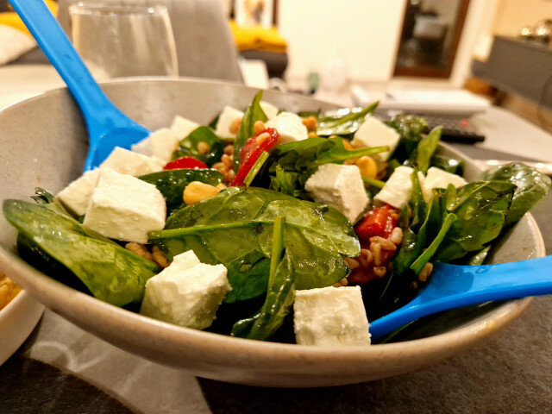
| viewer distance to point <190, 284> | 160 millimeters |
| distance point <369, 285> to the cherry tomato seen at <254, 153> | 72 millimeters |
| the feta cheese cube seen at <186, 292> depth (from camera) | 157 millimeters |
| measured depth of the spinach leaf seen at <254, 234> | 183 millimeters |
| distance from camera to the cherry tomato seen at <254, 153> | 220 millimeters |
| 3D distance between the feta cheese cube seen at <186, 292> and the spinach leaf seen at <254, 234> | 36 millimeters |
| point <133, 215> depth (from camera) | 190 millimeters |
